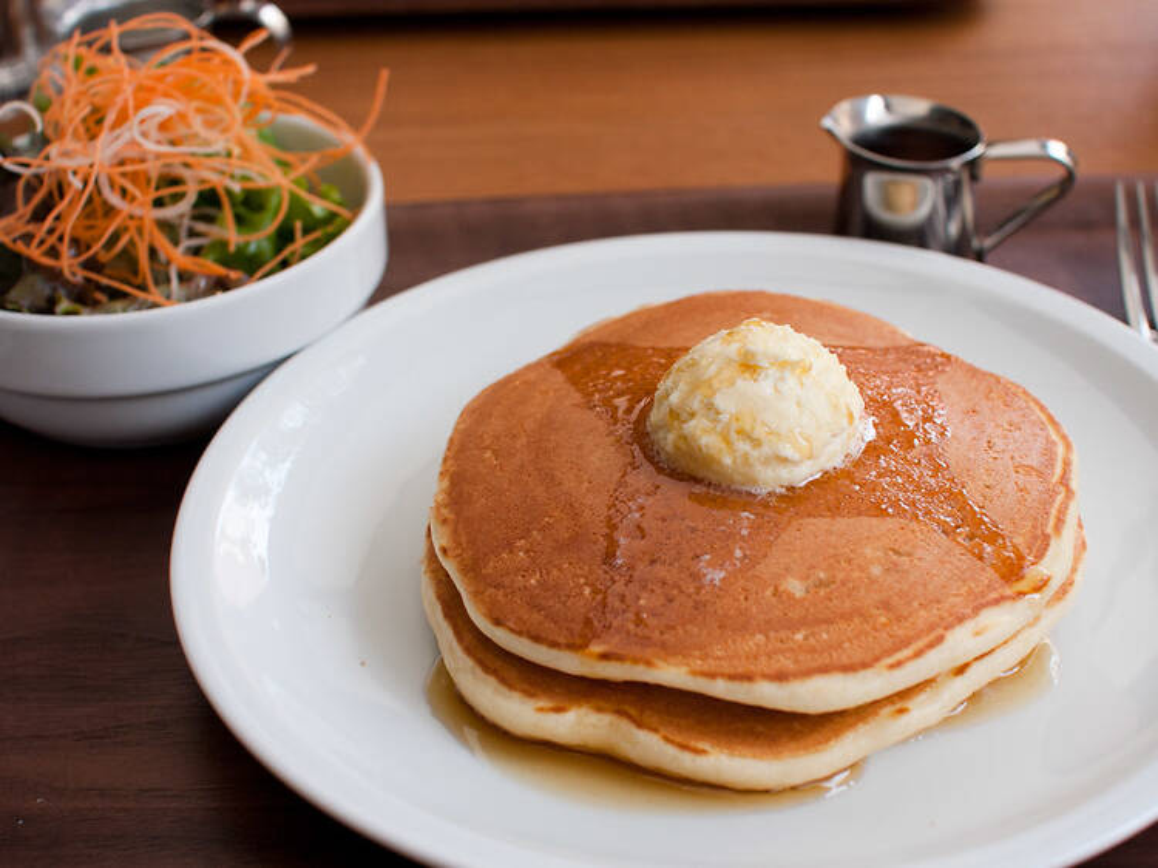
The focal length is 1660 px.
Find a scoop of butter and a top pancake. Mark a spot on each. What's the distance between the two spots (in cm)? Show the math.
Scoop of butter: pixel (757, 410), depth: about 36.5 cm
Top pancake: pixel (755, 556), depth: about 35.5 cm
Offset in the image plane: about 3.1 cm
Depth offset = 36.5 - 35.5 = 1.0 cm
Total distance = sqrt(offset in the image plane^2 + depth offset^2) = sqrt(3.1^2 + 1.0^2) = 3.3 cm
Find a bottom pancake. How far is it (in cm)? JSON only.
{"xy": [700, 718], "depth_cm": 34.4}
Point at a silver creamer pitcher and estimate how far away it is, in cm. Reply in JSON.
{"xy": [925, 175], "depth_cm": 49.1}
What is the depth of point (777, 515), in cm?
36.3
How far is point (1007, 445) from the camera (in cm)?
38.5
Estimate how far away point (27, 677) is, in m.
0.381
